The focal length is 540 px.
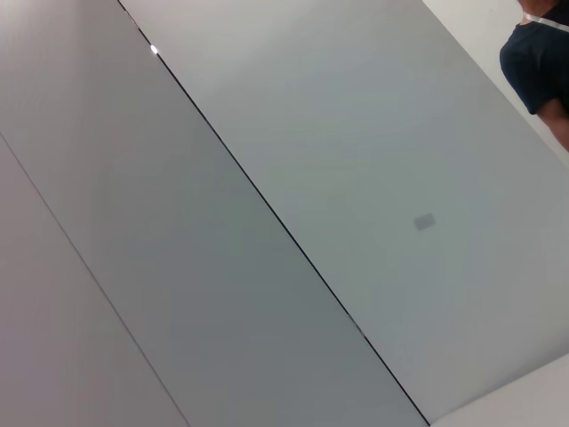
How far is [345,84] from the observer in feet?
2.938

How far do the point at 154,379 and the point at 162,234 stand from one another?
0.210 m

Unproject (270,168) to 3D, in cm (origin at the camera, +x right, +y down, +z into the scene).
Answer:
(-1.5, -8.6, 96.8)

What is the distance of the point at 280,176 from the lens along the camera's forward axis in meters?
0.963

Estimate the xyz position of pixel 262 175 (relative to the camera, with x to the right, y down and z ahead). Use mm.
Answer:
(-29, -73, 975)

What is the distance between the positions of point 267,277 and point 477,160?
36.9 cm

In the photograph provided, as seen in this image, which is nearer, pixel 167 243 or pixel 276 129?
pixel 167 243

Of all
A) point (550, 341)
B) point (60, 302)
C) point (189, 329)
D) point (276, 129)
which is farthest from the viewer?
point (276, 129)

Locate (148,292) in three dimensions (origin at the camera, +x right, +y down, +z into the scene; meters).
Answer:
(-0.159, 0.092, 0.661)

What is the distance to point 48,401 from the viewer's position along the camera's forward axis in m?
0.498

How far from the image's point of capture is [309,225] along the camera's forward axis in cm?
95.8

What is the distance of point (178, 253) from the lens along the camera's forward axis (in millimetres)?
737

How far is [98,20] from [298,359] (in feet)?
1.900

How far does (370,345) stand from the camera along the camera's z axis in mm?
937

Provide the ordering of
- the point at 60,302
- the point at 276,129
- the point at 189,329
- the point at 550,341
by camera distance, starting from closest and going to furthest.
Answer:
the point at 60,302, the point at 189,329, the point at 550,341, the point at 276,129

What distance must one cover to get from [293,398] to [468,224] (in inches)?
14.90

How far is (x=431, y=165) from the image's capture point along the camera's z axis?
859mm

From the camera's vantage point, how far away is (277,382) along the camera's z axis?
722 millimetres

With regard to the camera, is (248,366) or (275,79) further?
(275,79)

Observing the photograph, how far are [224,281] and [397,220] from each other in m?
0.312

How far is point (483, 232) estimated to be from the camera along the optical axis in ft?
2.755

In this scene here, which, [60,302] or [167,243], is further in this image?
[167,243]

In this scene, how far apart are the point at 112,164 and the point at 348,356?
1.546ft
